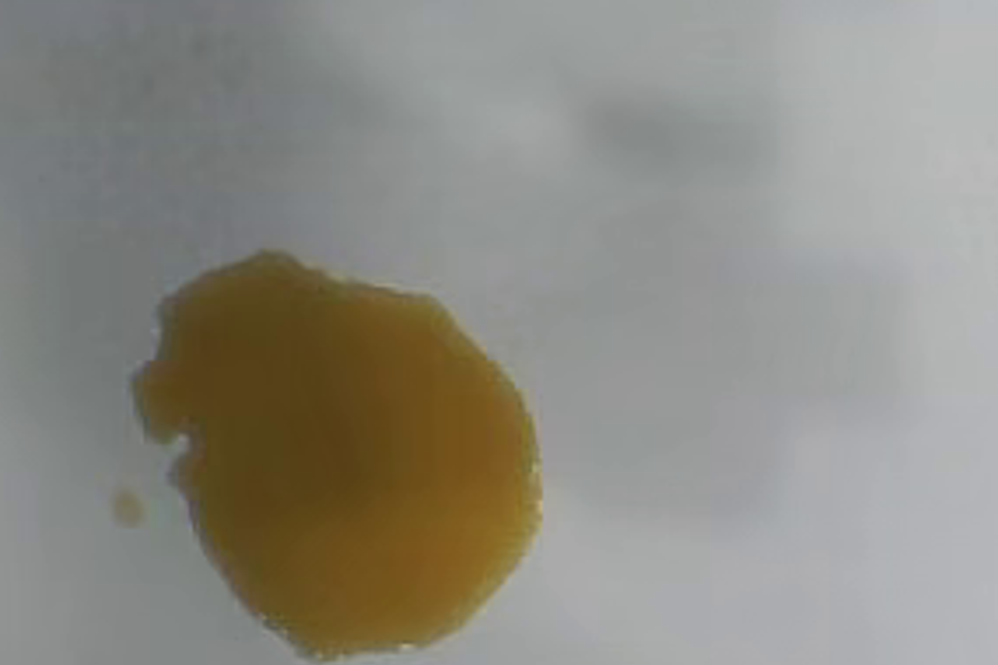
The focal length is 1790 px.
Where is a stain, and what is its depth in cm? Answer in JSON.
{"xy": [344, 453], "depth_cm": 25.9}
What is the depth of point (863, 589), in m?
0.242
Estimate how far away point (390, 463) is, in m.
0.257
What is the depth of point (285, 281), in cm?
26.1
